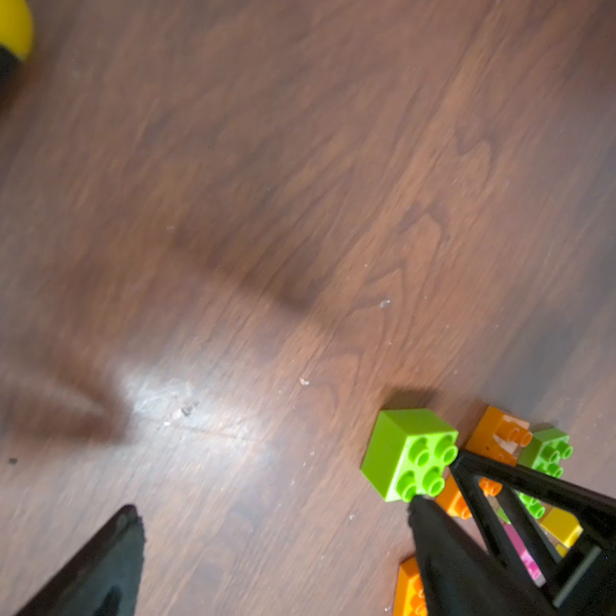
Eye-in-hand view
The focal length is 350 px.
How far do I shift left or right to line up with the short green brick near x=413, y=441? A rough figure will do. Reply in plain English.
Should be 2 in right.

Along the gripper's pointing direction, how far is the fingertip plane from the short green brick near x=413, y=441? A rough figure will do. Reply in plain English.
Still 2 in.

